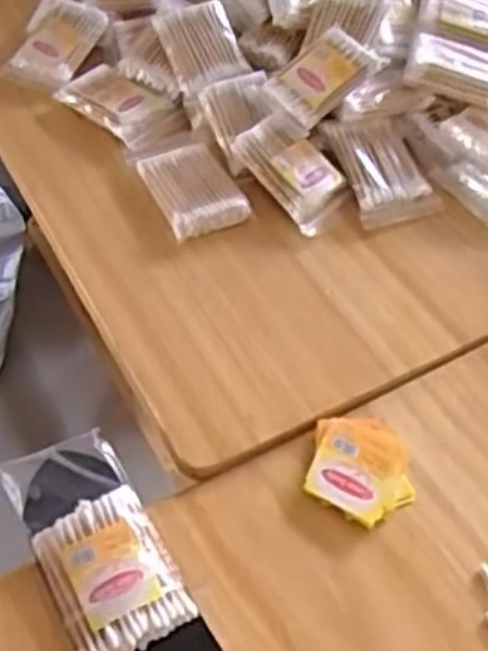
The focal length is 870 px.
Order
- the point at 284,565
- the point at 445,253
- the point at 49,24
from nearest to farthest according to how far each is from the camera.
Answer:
1. the point at 284,565
2. the point at 445,253
3. the point at 49,24

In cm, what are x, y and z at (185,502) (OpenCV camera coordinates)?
(-3.4, 9.5, 49.6)

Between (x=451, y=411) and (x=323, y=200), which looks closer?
(x=451, y=411)

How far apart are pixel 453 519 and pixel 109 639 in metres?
0.195

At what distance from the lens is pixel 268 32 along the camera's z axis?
0.695 meters

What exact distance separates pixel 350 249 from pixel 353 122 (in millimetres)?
103

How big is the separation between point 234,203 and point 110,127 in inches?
5.00

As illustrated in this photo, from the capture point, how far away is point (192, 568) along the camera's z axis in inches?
18.86

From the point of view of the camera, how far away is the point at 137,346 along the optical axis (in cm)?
55.4

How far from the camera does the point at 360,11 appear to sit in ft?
2.199

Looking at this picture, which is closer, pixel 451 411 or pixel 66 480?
pixel 66 480

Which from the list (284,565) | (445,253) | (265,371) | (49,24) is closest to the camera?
(284,565)

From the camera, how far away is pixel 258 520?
0.495 meters

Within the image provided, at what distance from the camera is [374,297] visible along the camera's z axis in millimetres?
585

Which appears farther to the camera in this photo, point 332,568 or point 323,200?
point 323,200

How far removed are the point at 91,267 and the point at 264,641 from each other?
261mm

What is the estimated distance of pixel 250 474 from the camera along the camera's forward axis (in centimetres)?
50.9

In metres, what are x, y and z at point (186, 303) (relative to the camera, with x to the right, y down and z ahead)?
(-0.038, -0.015, 0.575)

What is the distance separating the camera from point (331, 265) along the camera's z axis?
0.601 m

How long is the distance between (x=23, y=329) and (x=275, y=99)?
0.624 m

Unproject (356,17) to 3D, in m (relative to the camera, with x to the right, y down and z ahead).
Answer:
(0.090, -0.244, 0.672)

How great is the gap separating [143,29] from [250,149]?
0.174 m

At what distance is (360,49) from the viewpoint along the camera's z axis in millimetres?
635
